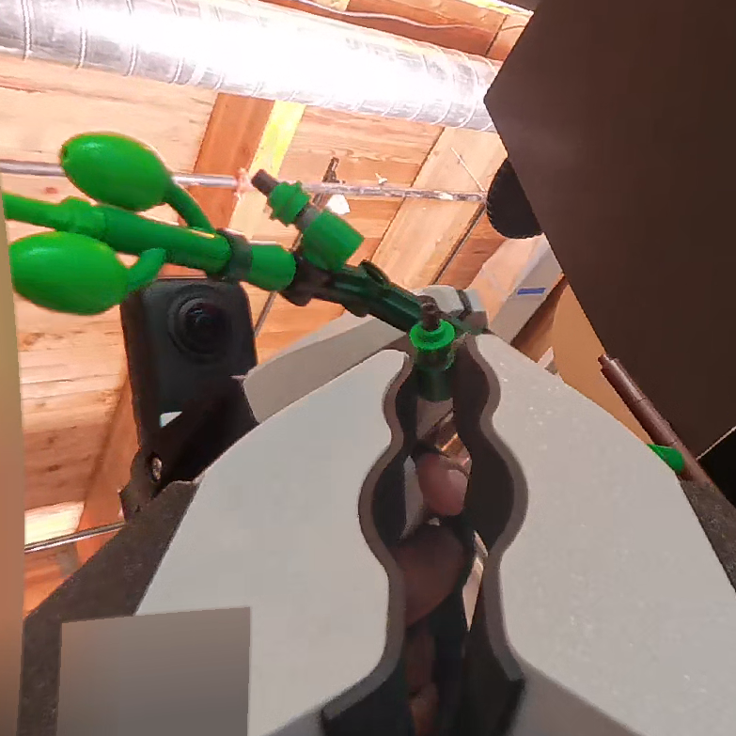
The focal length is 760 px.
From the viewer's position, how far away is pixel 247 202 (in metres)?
3.23

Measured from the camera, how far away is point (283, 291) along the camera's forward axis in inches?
4.92

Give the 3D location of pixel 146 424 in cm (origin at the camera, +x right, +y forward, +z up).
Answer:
(-7.6, 27.5, -2.1)

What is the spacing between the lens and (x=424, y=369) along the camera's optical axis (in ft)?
0.46

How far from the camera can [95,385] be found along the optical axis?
14.115 ft

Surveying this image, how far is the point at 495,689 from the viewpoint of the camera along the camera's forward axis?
0.07m

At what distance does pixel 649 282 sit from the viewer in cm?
46.7

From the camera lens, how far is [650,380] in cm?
45.8

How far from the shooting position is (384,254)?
443.4 centimetres

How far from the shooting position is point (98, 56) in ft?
6.64
